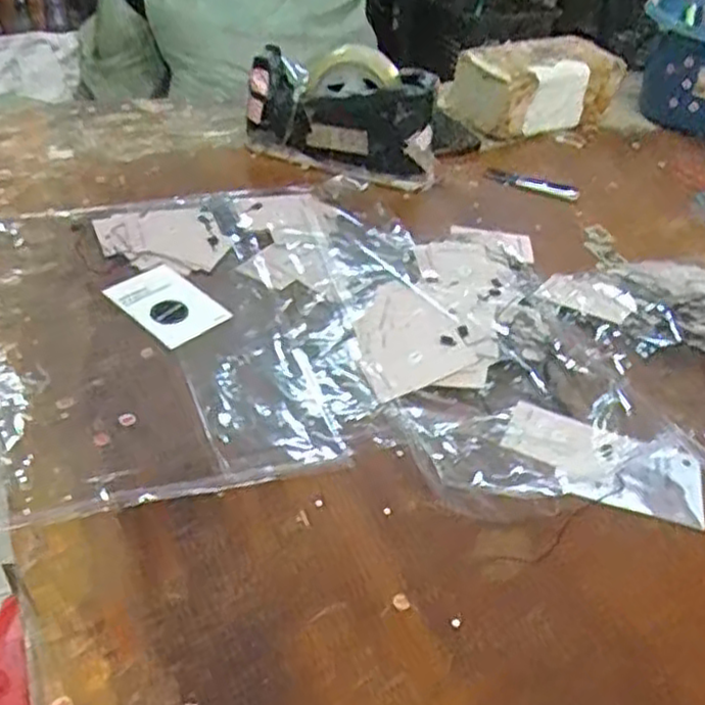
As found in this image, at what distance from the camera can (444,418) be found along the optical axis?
545mm

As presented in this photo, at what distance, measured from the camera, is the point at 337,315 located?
2.073 ft

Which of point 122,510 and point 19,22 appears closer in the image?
point 122,510

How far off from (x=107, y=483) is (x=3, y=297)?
0.221 metres

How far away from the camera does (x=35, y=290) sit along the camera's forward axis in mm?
624

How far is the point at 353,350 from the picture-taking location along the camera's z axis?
59.1 cm

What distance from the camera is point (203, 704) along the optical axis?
1.250 ft

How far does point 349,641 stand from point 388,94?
53.5 centimetres

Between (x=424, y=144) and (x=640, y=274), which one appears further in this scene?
(x=424, y=144)

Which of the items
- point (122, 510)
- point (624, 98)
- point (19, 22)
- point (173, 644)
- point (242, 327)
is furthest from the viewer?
point (19, 22)

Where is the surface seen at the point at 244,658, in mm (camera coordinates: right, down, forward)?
(-57, 163, 404)

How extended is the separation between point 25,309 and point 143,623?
12.03 inches

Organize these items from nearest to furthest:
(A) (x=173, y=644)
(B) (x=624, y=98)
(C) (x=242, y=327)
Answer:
(A) (x=173, y=644), (C) (x=242, y=327), (B) (x=624, y=98)

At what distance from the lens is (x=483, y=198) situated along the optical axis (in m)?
0.819

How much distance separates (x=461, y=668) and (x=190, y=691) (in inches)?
5.64

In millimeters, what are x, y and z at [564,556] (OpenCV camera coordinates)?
(133, 128, 477)

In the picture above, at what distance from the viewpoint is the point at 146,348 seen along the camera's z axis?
579 millimetres

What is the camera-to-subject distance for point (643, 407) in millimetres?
550

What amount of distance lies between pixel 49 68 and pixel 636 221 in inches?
65.69

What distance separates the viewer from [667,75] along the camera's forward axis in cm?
94.2

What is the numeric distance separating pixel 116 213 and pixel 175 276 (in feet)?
0.306

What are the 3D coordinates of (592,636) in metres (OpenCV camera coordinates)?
(0.139, 0.164, 0.437)
